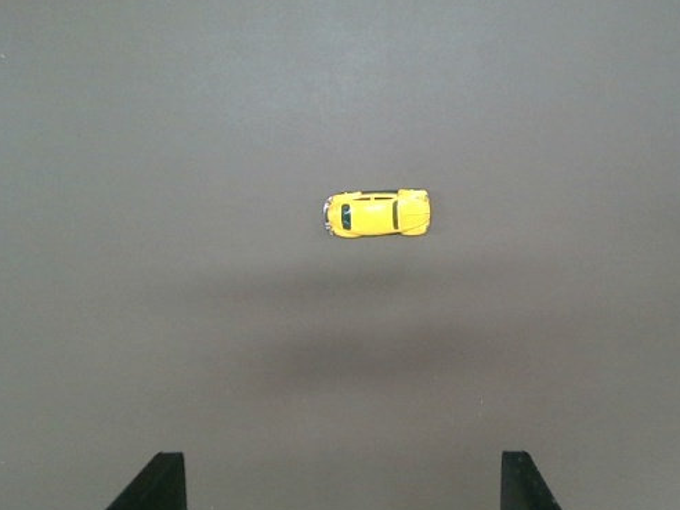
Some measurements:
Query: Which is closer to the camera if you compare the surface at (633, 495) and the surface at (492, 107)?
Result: The surface at (492, 107)
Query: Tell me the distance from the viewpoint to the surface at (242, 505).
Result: 639 mm
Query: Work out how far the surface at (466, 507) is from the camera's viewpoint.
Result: 633 mm
